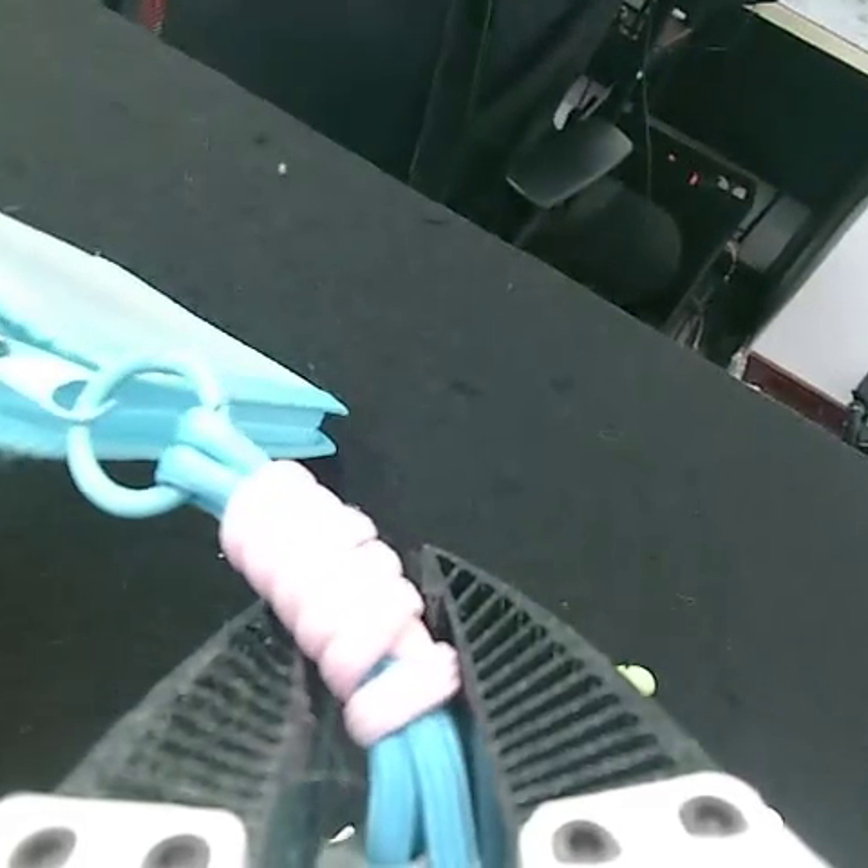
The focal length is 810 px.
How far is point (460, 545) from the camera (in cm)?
30.3
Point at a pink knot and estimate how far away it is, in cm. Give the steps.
Position in the image: (311, 552)
Endpoints: (290, 628), (395, 555)
Apparent size = √((395 - 290)² + (628 - 555)²) = 128 px
Physical size ≈ 1.7 cm
Depth = focal length · physical size / apparent size = 810 · 1.7 / 128 = 10.8 cm
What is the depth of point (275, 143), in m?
0.426
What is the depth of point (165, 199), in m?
0.371
